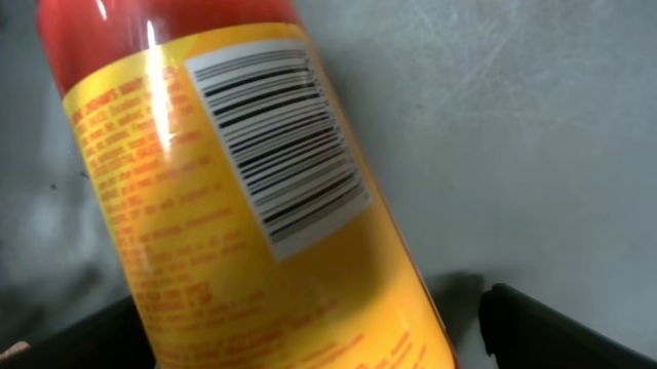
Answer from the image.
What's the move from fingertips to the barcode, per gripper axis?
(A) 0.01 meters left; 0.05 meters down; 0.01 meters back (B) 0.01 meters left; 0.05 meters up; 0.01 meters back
B
